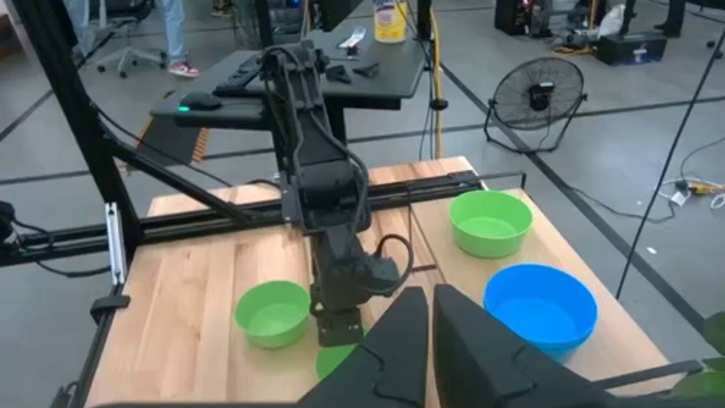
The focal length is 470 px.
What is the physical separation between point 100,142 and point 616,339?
843 millimetres

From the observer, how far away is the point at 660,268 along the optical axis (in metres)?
1.975

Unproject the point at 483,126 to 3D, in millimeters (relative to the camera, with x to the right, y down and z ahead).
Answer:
(847, -540, 3242)

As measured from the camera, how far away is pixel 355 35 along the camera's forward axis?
1.601m

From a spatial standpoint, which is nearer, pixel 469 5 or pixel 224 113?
pixel 224 113

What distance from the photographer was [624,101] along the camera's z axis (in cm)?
341.7

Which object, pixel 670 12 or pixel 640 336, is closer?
pixel 640 336

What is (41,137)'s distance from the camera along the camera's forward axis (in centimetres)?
338.2

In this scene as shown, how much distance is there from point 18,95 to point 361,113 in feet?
9.794

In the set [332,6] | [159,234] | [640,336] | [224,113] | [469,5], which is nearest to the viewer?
[640,336]

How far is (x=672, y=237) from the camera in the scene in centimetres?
214.3

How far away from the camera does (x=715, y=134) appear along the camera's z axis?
292.0cm

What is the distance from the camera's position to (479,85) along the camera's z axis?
3.845 m

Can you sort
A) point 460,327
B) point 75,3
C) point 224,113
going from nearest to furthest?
point 460,327, point 224,113, point 75,3

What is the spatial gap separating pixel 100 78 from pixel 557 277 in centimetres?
485.8

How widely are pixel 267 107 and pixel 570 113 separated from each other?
2213 millimetres

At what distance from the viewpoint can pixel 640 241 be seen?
6.988ft

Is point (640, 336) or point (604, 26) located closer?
point (640, 336)

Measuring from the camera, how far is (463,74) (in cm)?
409.2

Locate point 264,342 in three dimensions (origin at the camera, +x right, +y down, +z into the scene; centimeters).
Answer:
(-14.7, 20.9, 70.3)

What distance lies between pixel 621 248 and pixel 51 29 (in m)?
2.180

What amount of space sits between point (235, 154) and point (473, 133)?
1.571m

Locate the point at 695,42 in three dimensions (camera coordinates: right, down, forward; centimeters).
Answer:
(327.4, -158.7, 446.2)
